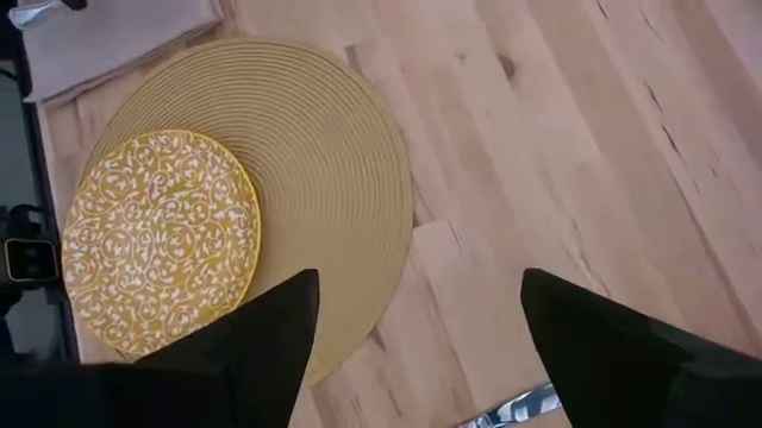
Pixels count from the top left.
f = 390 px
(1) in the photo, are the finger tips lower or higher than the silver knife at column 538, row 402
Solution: In the photo, the finger tips appear higher than the silver knife at column 538, row 402.
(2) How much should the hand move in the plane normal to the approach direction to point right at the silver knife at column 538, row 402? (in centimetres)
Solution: The gripper should go 11.4 centimetres right and 19.2 centimetres down.
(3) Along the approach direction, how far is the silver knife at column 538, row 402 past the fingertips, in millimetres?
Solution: 141 millimetres or so.
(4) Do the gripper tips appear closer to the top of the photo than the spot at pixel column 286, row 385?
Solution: Yes.
